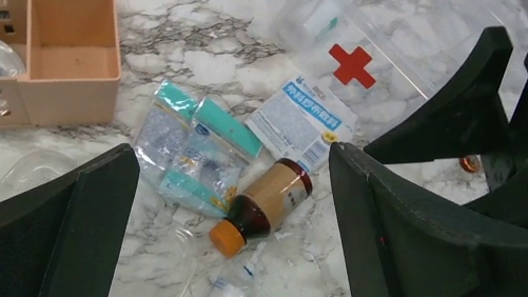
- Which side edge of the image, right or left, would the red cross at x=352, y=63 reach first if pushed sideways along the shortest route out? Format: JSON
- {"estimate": "right"}
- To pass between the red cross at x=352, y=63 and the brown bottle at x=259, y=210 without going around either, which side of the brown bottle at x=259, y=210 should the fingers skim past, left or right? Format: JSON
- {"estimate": "right"}
